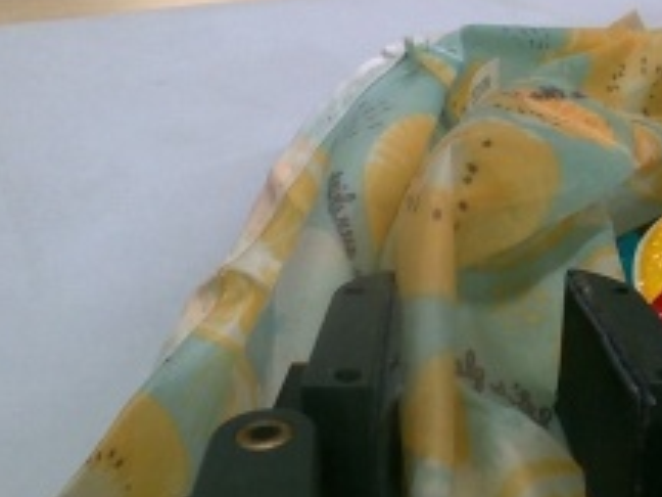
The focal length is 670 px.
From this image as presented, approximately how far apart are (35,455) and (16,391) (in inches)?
0.79

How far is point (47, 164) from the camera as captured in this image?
0.24 m

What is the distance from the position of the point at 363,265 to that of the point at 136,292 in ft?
0.36

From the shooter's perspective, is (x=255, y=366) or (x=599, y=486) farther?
(x=255, y=366)

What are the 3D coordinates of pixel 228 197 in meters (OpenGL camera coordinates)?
(-0.034, 0.017, -0.234)

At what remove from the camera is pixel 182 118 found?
0.862 ft

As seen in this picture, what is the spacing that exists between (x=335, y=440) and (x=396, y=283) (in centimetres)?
3.0

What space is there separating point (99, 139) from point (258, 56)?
8.0cm

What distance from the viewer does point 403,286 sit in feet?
0.31

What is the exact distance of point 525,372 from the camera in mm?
97

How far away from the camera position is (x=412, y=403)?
8.4 cm

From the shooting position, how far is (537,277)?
10.7 cm

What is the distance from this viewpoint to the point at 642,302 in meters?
0.09

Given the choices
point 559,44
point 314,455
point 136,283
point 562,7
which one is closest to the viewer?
point 314,455

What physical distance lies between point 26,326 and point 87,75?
12.2cm

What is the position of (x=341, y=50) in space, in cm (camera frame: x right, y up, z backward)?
(0.6, 8.7, -30.2)

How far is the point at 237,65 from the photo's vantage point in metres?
0.29

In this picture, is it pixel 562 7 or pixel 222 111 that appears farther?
pixel 562 7

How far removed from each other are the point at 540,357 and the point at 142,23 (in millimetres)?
263

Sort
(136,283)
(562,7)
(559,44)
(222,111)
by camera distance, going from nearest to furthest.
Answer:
1. (559,44)
2. (136,283)
3. (222,111)
4. (562,7)

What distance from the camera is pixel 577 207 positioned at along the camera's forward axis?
11.4cm

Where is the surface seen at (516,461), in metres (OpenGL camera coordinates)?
(0.024, -0.028, -0.082)

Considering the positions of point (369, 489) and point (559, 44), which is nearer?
point (369, 489)
